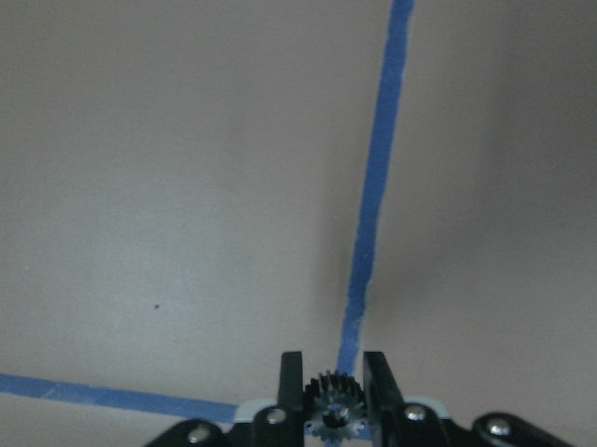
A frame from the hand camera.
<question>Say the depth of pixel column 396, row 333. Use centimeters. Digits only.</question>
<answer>20.8</answer>
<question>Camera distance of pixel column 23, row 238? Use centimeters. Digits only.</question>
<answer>20.4</answer>
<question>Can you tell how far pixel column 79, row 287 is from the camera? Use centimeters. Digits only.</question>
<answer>20.7</answer>
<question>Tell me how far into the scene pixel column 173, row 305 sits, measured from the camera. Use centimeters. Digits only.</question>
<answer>20.7</answer>
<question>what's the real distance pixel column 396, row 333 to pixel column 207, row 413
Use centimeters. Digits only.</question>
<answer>10.2</answer>
